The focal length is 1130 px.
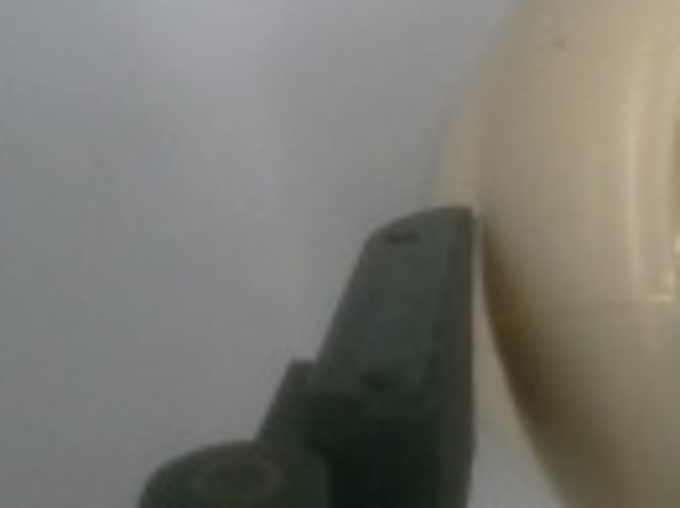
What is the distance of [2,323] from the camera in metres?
0.19

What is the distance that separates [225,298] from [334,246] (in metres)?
0.02

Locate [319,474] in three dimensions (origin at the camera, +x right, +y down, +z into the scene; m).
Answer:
(-0.001, 0.013, 0.066)

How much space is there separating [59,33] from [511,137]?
0.404ft

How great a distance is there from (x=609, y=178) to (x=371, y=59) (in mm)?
116

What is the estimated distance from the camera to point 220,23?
0.19m

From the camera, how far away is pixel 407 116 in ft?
0.64

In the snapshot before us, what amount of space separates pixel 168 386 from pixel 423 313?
0.12 metres

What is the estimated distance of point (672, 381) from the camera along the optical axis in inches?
3.23

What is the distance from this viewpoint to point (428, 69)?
19.4 centimetres

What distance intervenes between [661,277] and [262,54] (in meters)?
0.12

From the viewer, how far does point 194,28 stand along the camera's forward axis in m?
0.19

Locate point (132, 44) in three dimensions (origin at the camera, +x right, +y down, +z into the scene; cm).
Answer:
(-3.3, -3.5, 19.3)

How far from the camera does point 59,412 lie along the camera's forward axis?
19.3 centimetres

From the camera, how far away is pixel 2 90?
0.634 feet

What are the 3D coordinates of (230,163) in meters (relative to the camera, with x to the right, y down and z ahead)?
(-0.017, -0.015, 0.193)

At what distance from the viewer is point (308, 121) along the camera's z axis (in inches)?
7.62
